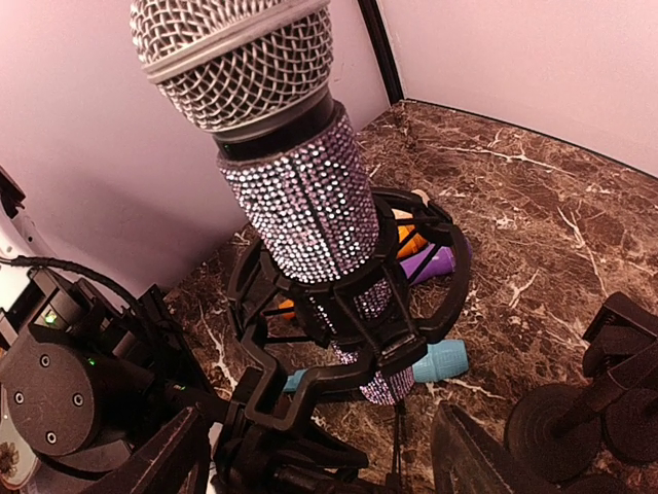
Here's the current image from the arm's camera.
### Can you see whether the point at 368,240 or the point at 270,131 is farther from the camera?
The point at 368,240 is deeper.

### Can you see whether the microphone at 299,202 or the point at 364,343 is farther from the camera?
The point at 364,343 is deeper.

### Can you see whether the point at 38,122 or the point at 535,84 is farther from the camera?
The point at 535,84 is deeper.

